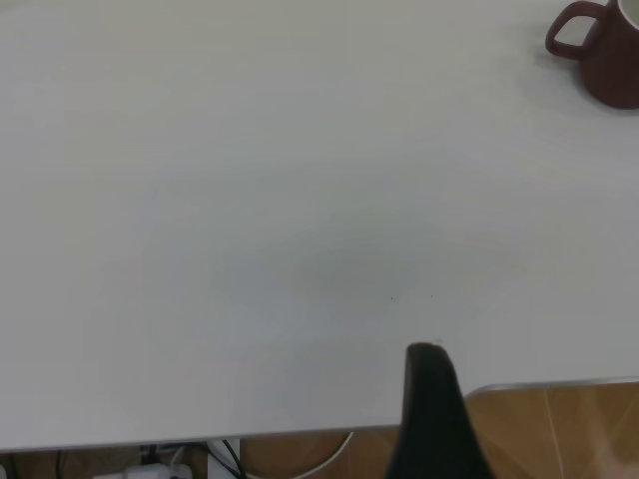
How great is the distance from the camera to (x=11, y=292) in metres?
0.485

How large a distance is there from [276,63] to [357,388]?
0.312 meters

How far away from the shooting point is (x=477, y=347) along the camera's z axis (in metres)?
0.463

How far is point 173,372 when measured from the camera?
45.8 cm

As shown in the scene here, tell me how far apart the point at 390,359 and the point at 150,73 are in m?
0.522

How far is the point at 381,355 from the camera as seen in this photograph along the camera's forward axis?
0.387 feet

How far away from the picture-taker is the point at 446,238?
50.0 centimetres

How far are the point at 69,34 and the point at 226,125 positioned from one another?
189 millimetres

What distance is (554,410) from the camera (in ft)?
4.405

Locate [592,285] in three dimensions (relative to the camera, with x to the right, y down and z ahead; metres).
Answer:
(0.208, 0.031, 0.482)

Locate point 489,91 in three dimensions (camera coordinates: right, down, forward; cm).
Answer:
(14.9, -14.2, 56.0)

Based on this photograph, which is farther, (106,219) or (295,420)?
(106,219)

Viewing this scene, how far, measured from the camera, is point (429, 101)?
55.6cm

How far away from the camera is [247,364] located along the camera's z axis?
0.460 meters

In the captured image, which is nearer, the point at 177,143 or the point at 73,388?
the point at 73,388

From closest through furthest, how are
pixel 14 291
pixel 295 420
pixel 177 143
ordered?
pixel 295 420
pixel 14 291
pixel 177 143

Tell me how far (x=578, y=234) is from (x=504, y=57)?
7.36 inches

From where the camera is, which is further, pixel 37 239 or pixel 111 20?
pixel 111 20

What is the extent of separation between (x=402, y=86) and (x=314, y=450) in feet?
3.113

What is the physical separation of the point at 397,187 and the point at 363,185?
2.9 centimetres

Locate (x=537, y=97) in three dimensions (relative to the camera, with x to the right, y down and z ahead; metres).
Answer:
(0.191, -0.135, 0.557)

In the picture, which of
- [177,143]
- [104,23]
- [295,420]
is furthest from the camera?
[104,23]

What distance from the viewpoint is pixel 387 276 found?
1.597 feet
